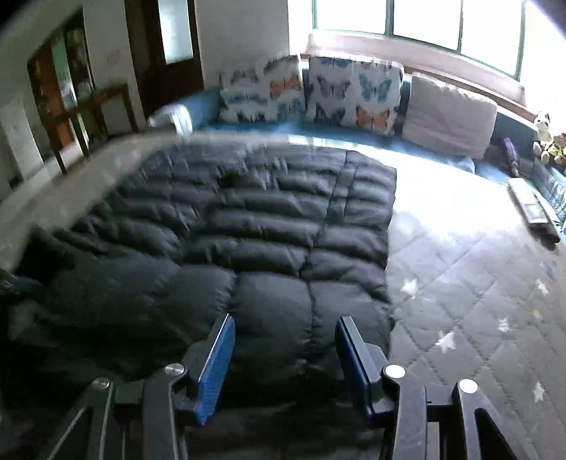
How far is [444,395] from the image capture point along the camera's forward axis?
2.29 inches

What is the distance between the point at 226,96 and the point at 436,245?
4.996 ft

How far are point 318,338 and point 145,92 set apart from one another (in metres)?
2.416

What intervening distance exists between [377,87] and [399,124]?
0.811 ft

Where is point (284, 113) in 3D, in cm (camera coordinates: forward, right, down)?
(141.7, 0.5, -69.3)

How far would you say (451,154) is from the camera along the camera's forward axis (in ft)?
3.750

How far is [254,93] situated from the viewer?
54.84 inches

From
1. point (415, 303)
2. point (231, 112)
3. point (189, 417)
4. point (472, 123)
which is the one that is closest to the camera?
point (189, 417)

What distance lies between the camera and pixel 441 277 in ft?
0.808

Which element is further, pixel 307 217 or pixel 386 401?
pixel 307 217

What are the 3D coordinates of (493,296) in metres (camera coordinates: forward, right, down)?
(0.218, 0.246, 0.071)

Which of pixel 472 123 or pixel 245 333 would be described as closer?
pixel 245 333

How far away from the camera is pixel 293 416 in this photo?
0.142m

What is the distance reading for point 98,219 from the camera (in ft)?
0.934

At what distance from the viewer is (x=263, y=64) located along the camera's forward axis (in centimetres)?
132.3

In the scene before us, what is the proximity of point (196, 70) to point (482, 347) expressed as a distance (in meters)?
2.138

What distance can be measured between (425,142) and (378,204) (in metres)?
1.215

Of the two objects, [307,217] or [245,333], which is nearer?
[245,333]

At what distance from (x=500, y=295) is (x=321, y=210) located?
0.244 m

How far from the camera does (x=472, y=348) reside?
0.588ft

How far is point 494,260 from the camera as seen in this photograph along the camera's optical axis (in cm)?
25.6

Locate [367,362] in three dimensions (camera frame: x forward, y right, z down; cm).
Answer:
(7.7, 2.9, 4.5)

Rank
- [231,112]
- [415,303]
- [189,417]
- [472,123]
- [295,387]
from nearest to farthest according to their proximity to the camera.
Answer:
1. [189,417]
2. [295,387]
3. [415,303]
4. [472,123]
5. [231,112]
